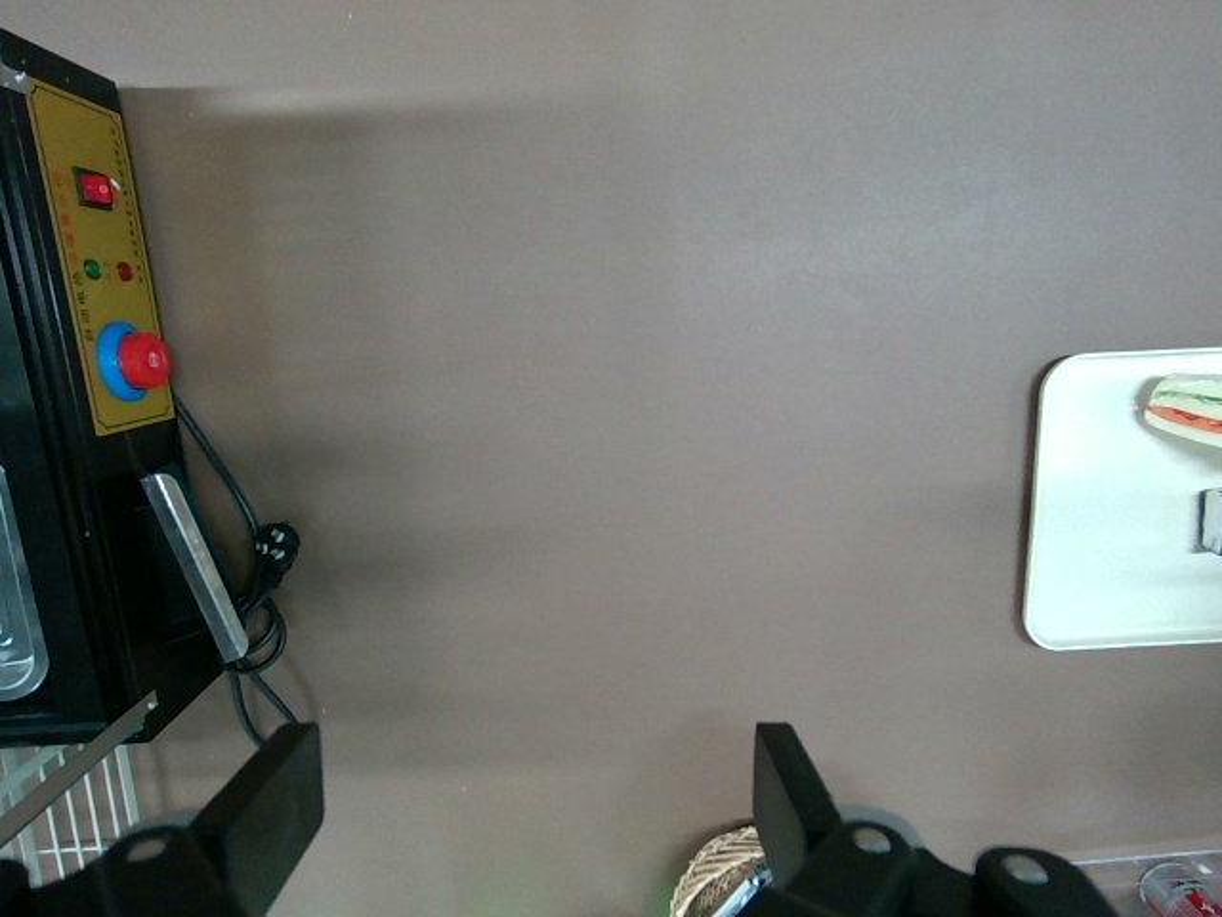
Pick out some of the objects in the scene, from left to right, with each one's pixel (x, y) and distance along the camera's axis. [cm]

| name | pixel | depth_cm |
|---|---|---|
| white wire rack | [102, 805] | 64.1 |
| wicker basket | [726, 872] | 64.5 |
| white tray | [1116, 558] | 62.0 |

